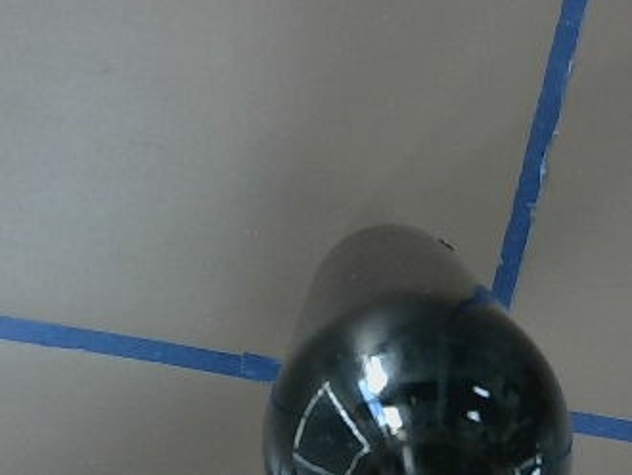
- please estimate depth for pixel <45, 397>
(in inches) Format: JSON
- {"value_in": 15.2}
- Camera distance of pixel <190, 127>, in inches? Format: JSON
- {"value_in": 14.1}
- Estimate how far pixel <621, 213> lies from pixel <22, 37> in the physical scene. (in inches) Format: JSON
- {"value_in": 9.8}
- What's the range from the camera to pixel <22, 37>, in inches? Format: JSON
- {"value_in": 13.9}
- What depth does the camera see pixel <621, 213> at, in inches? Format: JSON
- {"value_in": 14.2}
